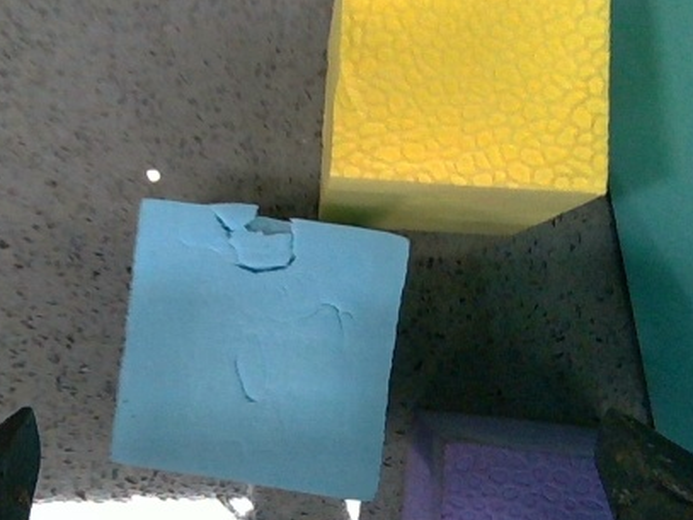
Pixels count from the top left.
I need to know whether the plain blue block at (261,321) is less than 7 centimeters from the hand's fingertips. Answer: Yes.
